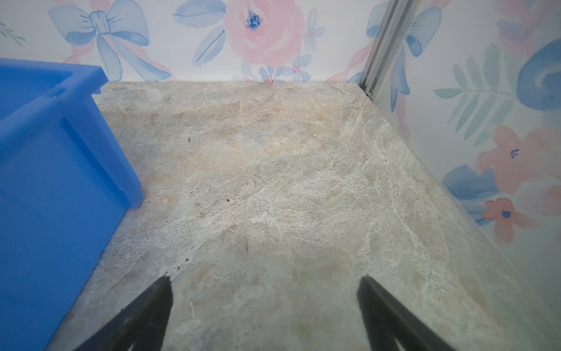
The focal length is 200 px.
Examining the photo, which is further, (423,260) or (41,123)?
(423,260)

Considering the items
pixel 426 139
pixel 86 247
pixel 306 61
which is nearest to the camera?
pixel 86 247

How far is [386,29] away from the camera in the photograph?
1.185ft

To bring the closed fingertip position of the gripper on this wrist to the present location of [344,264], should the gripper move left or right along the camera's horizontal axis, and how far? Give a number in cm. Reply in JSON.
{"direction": "right", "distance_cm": 6.9}

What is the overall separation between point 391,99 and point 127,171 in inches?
18.07

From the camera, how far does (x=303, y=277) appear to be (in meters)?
0.17

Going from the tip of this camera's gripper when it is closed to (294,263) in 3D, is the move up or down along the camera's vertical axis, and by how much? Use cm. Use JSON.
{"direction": "down", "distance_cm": 2.3}

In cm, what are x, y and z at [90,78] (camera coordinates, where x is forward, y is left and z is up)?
(13.2, 11.9, 6.0)

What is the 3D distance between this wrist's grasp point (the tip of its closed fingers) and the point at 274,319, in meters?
0.07

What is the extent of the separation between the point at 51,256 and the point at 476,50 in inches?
18.55

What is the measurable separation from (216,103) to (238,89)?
0.06m

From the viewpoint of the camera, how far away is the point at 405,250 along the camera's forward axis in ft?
0.61

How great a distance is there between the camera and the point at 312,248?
182 mm

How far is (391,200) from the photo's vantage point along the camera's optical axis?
220 mm

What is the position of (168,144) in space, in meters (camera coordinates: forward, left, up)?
(0.260, 0.131, 0.037)

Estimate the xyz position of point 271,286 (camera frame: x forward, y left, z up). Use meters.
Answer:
(0.160, -0.004, -0.086)

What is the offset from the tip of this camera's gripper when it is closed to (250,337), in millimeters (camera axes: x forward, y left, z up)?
(45, 11, -58)

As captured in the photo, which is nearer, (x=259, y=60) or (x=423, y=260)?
(x=423, y=260)

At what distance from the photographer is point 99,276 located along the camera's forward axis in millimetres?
159

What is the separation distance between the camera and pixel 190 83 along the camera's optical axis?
0.36 metres

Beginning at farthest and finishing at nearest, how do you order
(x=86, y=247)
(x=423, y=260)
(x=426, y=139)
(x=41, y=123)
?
(x=426, y=139), (x=423, y=260), (x=86, y=247), (x=41, y=123)

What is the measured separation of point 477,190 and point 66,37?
0.67 metres

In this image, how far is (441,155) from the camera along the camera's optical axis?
304mm

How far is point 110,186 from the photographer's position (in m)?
0.17

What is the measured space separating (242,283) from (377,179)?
0.19m

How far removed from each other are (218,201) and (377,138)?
240 millimetres

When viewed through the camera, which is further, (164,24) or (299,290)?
(164,24)
